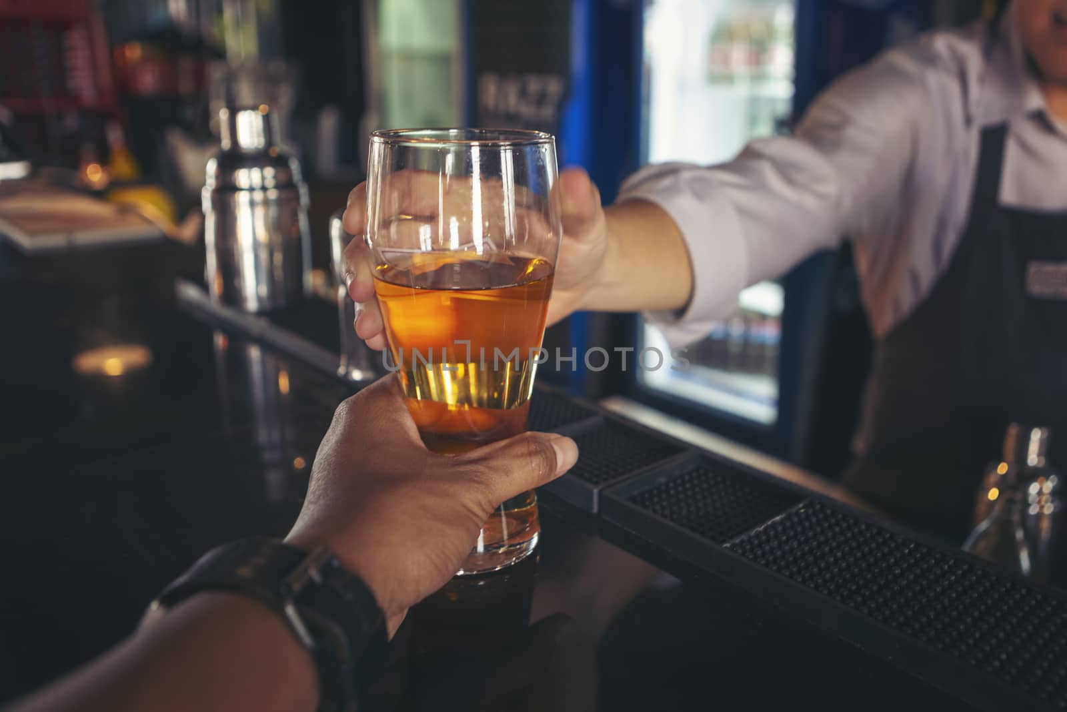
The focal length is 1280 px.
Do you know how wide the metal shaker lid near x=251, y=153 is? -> 0.066 m
